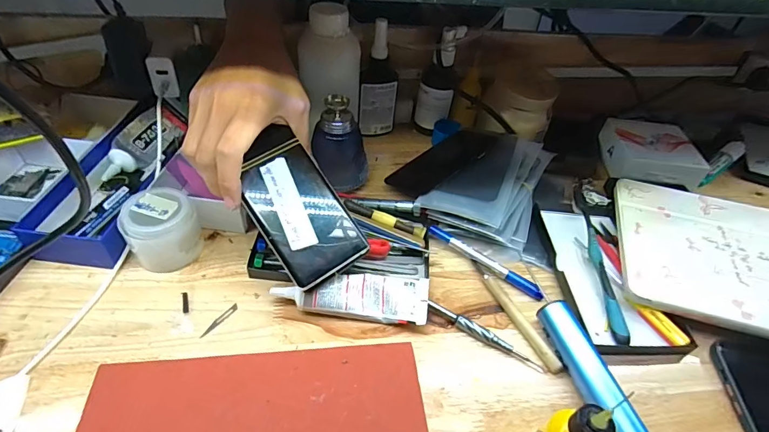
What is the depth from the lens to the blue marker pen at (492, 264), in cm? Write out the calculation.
Opposite edges: (427, 227), (543, 297)
Real size across the line of sight ≈ 13.7 cm
Size in pixels = sqrt((543 - 427)^2 + (297 - 227)^2) = 135 px
Focal length ≈ 420 px
Distance = focal length * real size / size in pixels = 420 * 13.7 / 135 = 42.6 cm
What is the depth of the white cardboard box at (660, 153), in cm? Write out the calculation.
Opposite edges: (599, 144), (706, 161)
Real size across the line of sight ≈ 14.8 cm
Size in pixels = sqrt((706 - 599)^2 + (161 - 144)^2) = 108 px
Distance = focal length * real size / size in pixels = 420 * 14.8 / 108 = 57.6 cm
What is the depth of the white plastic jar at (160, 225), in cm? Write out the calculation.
Opposite edges: (118, 229), (202, 229)
Real size across the line of sight ≈ 8.0 cm
Size in pixels = 202 - 118 = 84 px
Distance = focal length * real size / size in pixels = 420 * 8.0 / 84 = 40.0 cm
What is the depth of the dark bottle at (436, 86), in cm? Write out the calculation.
Opposite edges: (454, 27), (425, 133)
Real size across the line of sight ≈ 14.9 cm
Size in pixels = sqrt((454 - 425)^2 + (133 - 27)^2) = 110 px
Distance = focal length * real size / size in pixels = 420 * 14.9 / 110 = 56.9 cm
